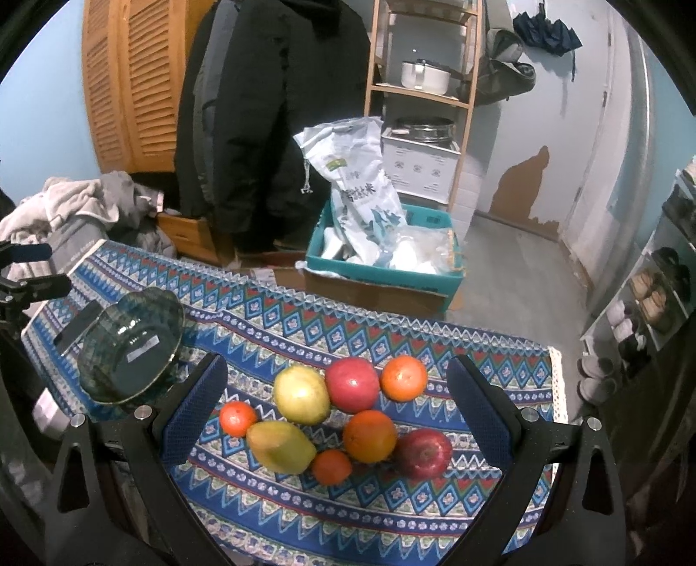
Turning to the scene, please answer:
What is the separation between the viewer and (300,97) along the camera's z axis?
514 millimetres

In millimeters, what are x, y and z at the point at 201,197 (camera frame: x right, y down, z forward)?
(-400, -247, 694)

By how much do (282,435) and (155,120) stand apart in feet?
3.225

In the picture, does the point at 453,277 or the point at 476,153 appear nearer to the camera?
the point at 453,277

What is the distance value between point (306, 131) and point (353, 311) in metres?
0.376

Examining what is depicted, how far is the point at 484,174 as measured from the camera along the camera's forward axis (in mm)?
916

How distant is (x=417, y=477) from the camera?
23.2 centimetres

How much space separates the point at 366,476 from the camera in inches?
10.54

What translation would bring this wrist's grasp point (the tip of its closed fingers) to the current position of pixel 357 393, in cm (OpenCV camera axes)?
(2.3, 9.5, 16.6)

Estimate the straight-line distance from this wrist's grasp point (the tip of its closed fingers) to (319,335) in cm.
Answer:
28.6

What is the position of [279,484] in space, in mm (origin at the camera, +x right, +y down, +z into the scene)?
(-69, 245, 251)

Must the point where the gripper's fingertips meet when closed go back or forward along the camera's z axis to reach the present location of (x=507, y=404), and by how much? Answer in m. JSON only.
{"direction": "back", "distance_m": 0.060}

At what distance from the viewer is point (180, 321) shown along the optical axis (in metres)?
0.360

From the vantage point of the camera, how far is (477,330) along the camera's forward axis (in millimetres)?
402

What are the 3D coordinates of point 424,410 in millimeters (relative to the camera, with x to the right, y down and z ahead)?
(124, 182, 334)

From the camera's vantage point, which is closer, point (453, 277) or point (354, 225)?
point (453, 277)

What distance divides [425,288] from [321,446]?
1.293 feet

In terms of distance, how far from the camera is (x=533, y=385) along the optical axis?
12.88 inches

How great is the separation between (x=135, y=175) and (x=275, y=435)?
1172mm

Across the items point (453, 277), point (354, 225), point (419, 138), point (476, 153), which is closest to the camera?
point (453, 277)

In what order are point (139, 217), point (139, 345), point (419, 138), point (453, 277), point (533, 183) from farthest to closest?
point (533, 183) → point (139, 217) → point (419, 138) → point (453, 277) → point (139, 345)

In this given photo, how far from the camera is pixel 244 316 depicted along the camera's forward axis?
409mm

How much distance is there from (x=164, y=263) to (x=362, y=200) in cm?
46.5

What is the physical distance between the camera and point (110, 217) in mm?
615

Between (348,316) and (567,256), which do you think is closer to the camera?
(348,316)

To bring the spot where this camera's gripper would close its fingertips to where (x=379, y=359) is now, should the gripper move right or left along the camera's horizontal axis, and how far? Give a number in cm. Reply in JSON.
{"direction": "right", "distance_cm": 6.2}

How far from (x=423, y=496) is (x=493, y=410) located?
0.290m
